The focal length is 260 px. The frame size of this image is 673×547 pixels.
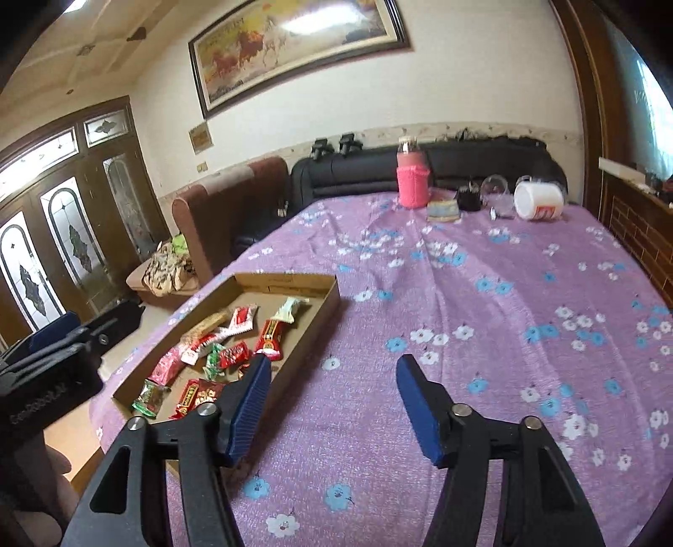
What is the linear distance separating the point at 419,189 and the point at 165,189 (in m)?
3.253

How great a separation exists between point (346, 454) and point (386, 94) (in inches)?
73.87

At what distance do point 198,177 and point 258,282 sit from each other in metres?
2.606

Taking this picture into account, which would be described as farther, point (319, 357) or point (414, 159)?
point (414, 159)

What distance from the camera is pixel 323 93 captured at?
1.462m

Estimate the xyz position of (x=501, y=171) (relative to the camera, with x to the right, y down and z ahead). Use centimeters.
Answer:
(97.6, -69.2, 114.6)

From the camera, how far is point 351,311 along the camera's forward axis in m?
0.344

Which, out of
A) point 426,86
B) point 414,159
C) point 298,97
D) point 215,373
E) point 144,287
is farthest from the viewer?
point 144,287

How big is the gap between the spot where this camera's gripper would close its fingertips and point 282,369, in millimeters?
127

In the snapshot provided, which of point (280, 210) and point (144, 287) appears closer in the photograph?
point (280, 210)

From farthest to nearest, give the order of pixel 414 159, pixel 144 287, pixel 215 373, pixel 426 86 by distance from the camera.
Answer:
1. pixel 144 287
2. pixel 426 86
3. pixel 414 159
4. pixel 215 373

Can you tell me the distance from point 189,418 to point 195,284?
174.2 centimetres

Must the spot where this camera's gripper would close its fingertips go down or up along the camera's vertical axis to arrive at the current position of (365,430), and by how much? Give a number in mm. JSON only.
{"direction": "down", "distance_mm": 86}

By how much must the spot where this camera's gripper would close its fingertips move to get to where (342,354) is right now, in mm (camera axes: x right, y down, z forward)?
(10, 35, 157)

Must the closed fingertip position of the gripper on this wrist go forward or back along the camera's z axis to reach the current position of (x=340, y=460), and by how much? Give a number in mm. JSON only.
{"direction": "forward", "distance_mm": 53}

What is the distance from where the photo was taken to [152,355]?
294 mm

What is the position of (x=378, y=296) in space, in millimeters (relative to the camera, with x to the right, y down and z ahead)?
(64, 9, 354)

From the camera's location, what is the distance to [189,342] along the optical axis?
31.6 centimetres

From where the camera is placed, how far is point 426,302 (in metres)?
0.324

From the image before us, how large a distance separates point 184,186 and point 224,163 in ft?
2.514

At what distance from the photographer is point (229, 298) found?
1.398 feet

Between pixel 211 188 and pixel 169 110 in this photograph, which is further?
pixel 169 110

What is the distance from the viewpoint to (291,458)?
190mm

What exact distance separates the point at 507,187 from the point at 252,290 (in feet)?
2.050

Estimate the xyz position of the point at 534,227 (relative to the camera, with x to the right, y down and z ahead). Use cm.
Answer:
(43.9, -13.7, 42.3)

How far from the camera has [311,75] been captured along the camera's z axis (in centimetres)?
139.5

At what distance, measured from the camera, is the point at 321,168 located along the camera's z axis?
5.246 ft
